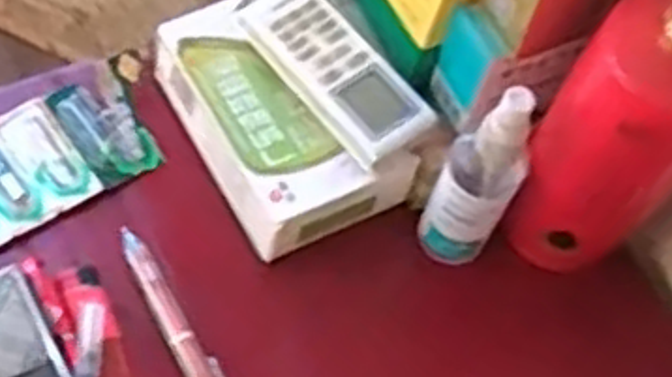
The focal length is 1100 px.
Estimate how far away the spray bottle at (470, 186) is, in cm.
57.7
